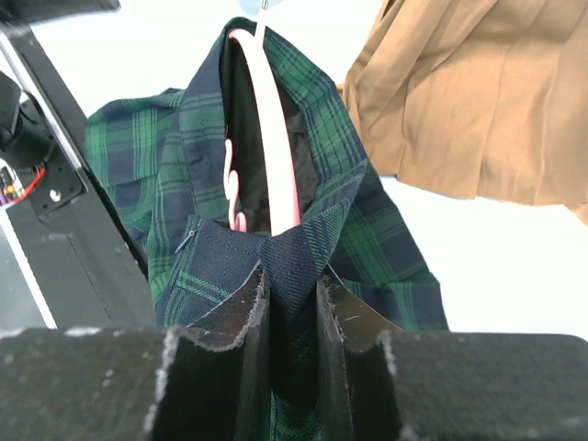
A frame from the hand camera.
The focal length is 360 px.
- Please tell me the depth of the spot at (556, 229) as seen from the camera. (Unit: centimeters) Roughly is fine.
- 41 cm
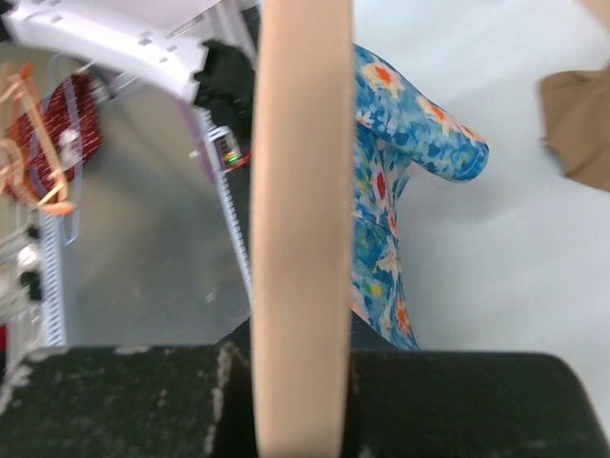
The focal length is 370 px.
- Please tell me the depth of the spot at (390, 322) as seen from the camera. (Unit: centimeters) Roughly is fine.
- 25 cm
